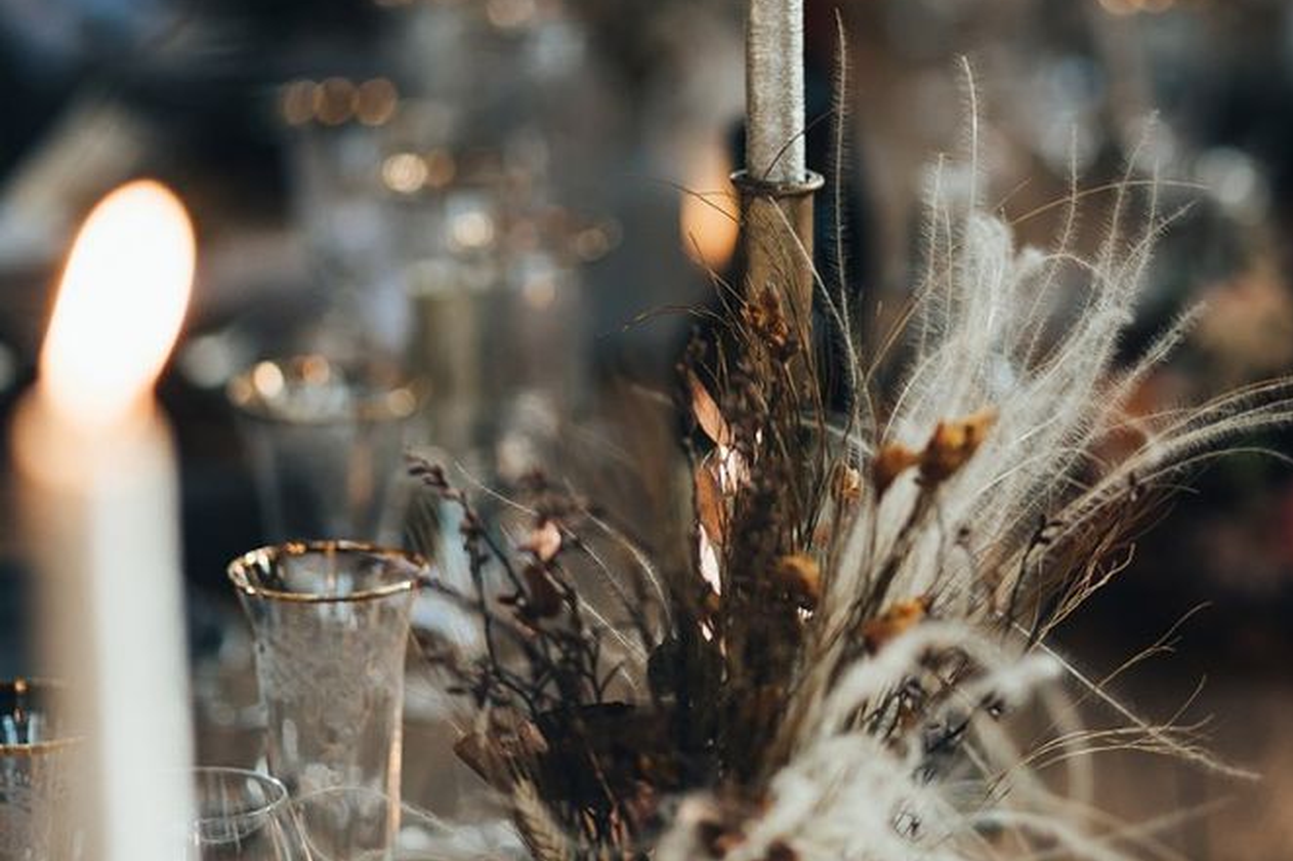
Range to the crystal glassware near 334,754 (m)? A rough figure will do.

1.3m

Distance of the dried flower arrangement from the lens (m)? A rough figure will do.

1.1m

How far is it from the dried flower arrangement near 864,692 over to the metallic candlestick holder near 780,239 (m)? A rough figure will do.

0.2m

